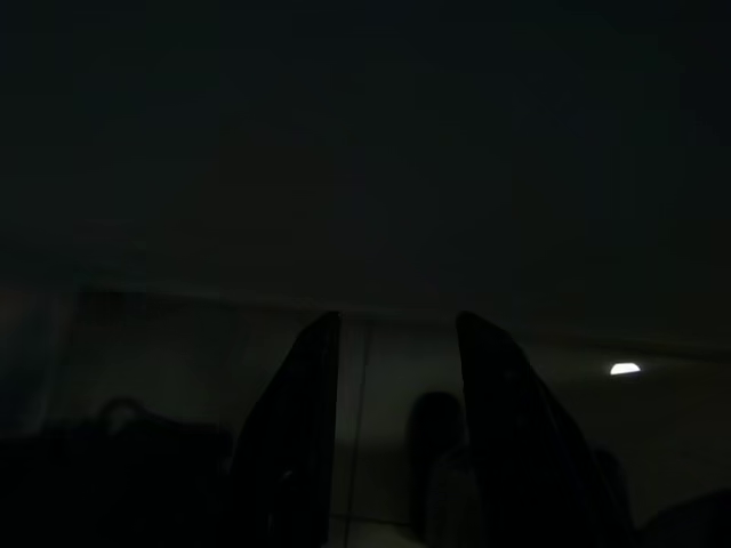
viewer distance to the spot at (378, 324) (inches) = 25.6
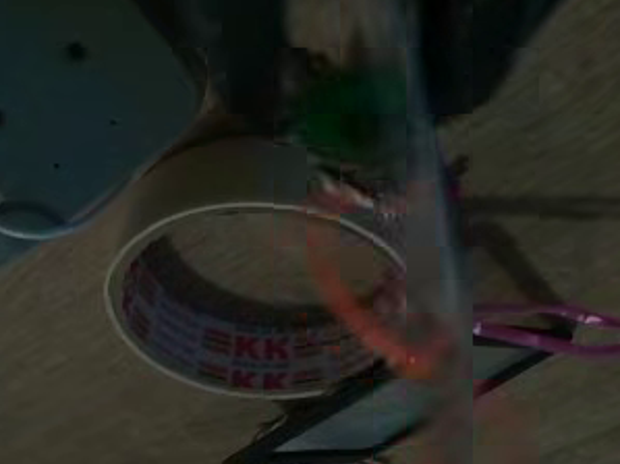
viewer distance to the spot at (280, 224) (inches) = 9.5
